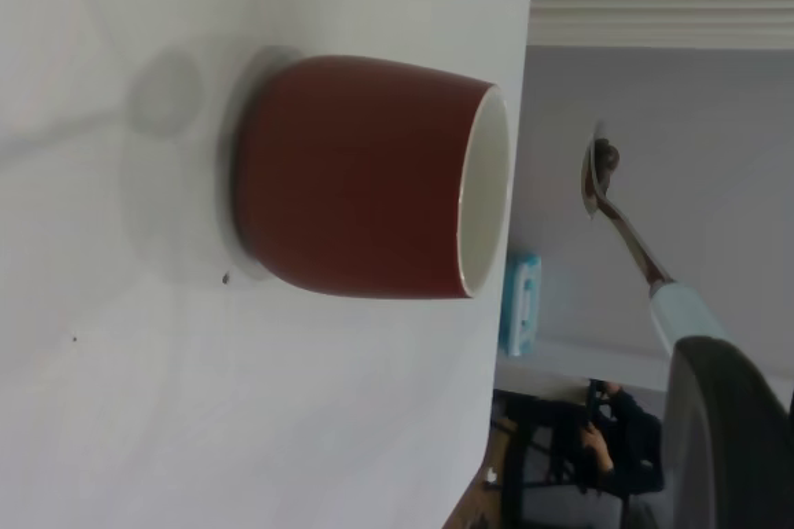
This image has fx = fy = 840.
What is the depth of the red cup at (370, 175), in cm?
31.4
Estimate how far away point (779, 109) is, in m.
1.430
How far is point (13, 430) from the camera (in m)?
0.220
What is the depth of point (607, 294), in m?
1.575
